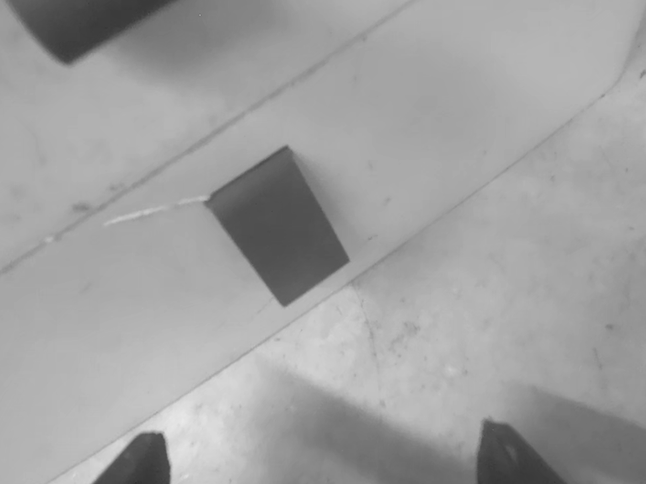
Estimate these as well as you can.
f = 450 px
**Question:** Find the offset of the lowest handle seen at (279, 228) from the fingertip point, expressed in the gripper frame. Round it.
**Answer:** Left 1 cm / up 4 cm / forward 2 cm.

